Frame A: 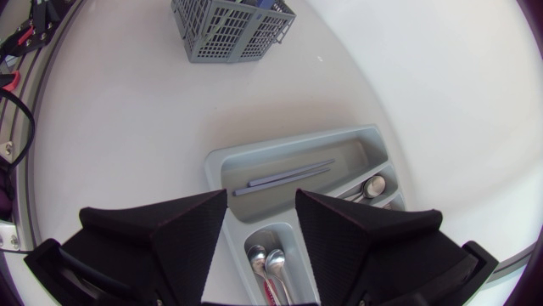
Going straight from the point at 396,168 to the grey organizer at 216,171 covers 537 millimetres.
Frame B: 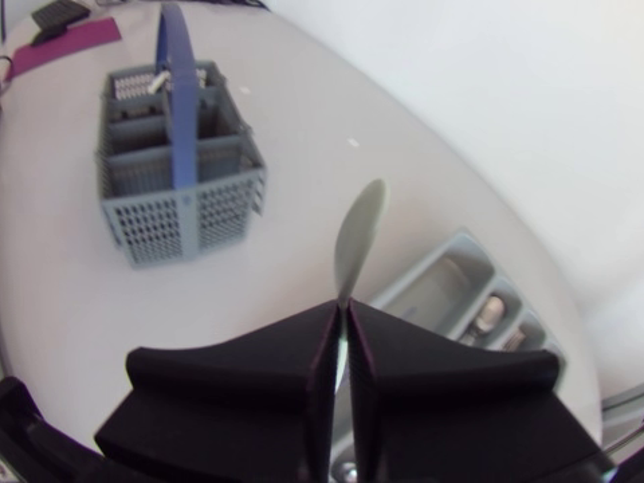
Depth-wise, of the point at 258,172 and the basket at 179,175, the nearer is the basket at 179,175.
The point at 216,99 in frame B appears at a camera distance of 331 millimetres.
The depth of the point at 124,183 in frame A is 164 millimetres.
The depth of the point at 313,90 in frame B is 598 millimetres.
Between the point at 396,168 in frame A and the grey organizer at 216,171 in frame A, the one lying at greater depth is the point at 396,168 in frame A.
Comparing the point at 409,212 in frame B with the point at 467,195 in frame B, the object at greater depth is the point at 467,195 in frame B.
